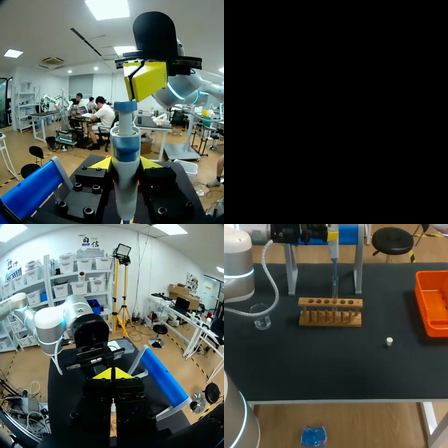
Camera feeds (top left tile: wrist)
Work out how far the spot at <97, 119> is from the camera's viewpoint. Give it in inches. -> It's 102.3in away.
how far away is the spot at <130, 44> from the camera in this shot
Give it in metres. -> I'd say 2.431m.
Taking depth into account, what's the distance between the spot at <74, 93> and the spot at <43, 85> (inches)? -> It comes to 78.2in.
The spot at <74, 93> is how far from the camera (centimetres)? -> Depth: 607.7cm.
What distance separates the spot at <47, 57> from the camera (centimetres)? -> It's roughly 290.7cm from the lens.
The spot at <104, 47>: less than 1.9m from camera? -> No
